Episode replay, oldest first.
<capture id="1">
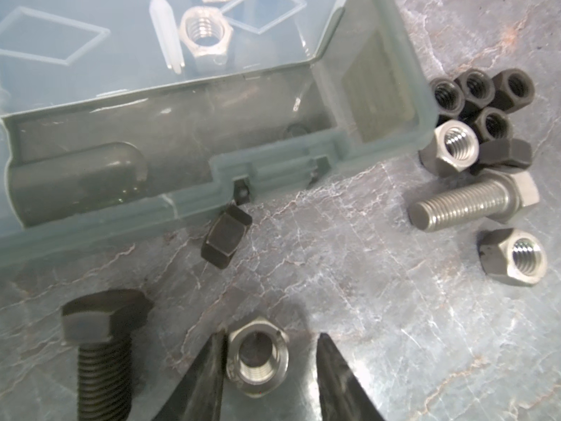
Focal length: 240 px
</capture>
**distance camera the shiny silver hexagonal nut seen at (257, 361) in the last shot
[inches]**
About 3.9 inches

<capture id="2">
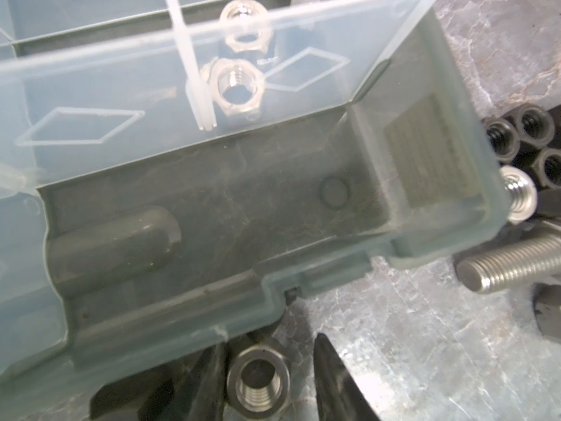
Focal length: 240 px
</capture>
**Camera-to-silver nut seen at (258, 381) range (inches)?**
About 3.6 inches

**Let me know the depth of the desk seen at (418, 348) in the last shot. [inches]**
About 4.3 inches

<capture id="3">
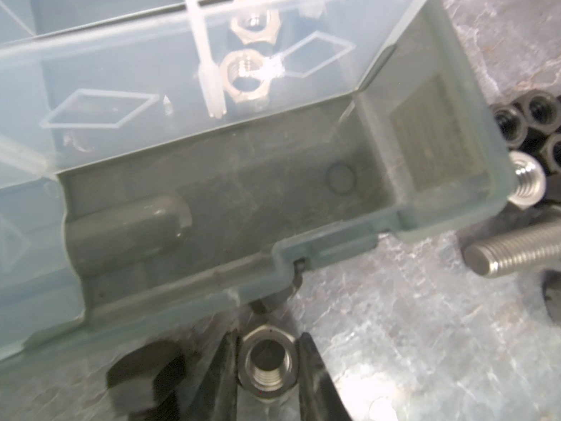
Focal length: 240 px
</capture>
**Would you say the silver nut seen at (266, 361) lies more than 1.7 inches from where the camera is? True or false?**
True

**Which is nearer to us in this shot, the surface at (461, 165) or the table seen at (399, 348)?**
The surface at (461, 165)

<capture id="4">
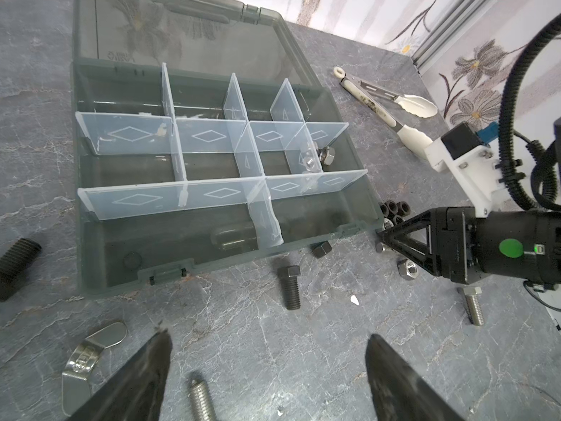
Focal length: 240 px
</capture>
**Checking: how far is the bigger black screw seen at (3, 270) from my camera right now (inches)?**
About 6.1 inches

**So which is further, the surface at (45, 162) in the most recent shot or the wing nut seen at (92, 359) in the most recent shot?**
The surface at (45, 162) in the most recent shot

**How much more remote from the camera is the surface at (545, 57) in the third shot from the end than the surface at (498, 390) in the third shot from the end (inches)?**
About 1.3 inches

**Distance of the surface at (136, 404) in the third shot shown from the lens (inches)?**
About 2.9 inches

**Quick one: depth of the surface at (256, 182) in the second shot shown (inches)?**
About 4.3 inches

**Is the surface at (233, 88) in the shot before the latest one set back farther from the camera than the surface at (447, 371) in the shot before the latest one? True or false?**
False

